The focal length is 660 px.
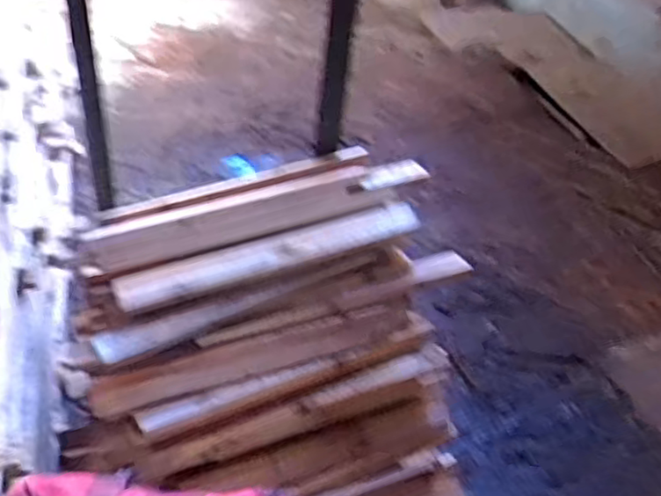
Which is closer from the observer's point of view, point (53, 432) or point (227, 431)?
point (227, 431)

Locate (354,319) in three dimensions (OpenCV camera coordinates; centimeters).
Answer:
(3.9, 11.7, 108.1)

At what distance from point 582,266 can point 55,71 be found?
5.524ft

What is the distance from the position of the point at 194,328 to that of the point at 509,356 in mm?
1099

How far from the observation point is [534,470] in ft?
5.343

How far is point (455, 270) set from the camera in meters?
1.143

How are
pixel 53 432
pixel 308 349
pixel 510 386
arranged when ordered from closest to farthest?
pixel 308 349 < pixel 53 432 < pixel 510 386

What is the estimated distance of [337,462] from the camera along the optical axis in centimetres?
111.6

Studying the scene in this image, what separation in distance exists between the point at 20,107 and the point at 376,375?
0.866 metres

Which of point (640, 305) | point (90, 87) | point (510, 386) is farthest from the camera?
point (640, 305)

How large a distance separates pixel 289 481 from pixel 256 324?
0.270 metres

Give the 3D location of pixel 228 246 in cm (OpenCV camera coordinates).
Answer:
(-16.0, -0.2, 102.9)

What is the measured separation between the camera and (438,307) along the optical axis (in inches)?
73.17

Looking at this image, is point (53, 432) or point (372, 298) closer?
point (372, 298)

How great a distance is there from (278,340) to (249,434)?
0.502ft

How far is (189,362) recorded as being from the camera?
1.000 meters

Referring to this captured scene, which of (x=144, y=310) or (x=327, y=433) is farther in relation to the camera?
(x=327, y=433)

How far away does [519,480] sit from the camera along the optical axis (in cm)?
159.7

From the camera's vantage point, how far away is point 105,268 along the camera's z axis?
3.238 ft

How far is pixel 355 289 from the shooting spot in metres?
1.087

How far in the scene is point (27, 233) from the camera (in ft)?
3.645

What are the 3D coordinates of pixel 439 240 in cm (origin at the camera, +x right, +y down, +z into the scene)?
(36.2, -2.5, 220.8)

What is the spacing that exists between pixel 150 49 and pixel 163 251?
181.6cm
